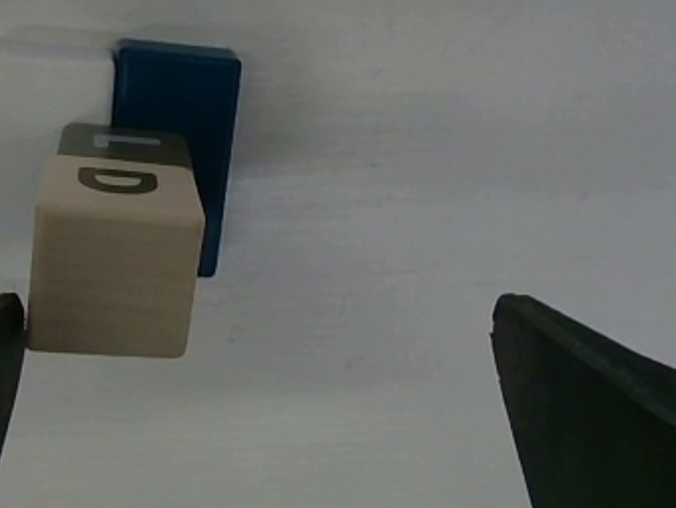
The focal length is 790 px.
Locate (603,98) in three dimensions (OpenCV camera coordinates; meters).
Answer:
(0.074, -0.044, 0.226)

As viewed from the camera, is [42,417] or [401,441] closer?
[42,417]

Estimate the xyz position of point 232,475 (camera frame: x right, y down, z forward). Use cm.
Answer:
(-3.4, 7.0, 25.1)

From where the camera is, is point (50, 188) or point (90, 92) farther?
point (90, 92)

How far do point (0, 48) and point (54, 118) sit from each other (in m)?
0.021

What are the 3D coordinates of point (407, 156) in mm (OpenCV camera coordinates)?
(19, -27, 218)

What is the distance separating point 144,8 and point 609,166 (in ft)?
0.460

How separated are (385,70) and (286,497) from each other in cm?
14.2

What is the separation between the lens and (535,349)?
0.430ft

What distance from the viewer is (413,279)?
0.236 m

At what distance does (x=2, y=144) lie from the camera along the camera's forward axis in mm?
176

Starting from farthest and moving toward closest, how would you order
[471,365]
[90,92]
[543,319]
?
[471,365] → [90,92] → [543,319]

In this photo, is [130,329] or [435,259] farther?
[435,259]

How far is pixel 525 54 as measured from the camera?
0.214 metres

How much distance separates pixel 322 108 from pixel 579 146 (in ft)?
0.255

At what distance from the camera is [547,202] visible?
0.774 ft

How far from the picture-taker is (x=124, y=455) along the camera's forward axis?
238mm

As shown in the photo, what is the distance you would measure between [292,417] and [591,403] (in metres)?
0.149

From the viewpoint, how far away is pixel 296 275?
22.6 centimetres

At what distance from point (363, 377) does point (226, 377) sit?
43mm

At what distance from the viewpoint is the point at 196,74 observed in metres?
0.181

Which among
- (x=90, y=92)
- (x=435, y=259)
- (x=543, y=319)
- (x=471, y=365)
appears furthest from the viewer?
(x=471, y=365)

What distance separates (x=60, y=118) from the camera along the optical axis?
0.581 feet
